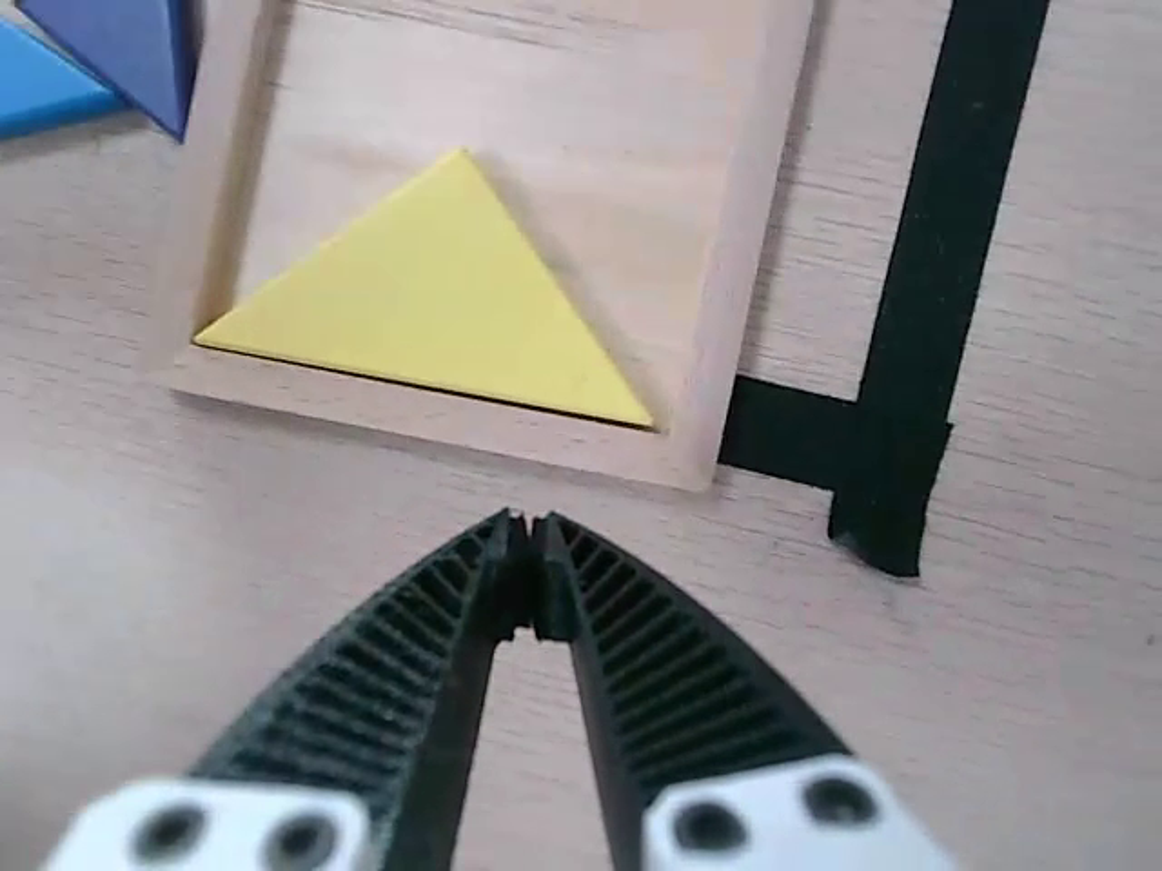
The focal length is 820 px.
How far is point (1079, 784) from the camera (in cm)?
17.0
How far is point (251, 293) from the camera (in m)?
0.177
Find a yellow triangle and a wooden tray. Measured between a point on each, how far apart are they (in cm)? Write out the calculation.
Yellow triangle: pixel (433, 294), depth ~ 16.6 cm
Wooden tray: pixel (623, 122), depth ~ 17.1 cm
Difference in the image plane ~ 5.3 cm
Depth difference = 17.1 - 16.6 = 0.5 cm
Straight-line distance = sqrt(difference in the image plane**2 + depth difference**2) = sqrt(5.3**2 + 0.5**2) = 5.3 cm
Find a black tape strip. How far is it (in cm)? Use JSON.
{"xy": [874, 449], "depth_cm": 17.1}
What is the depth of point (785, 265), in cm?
17.1
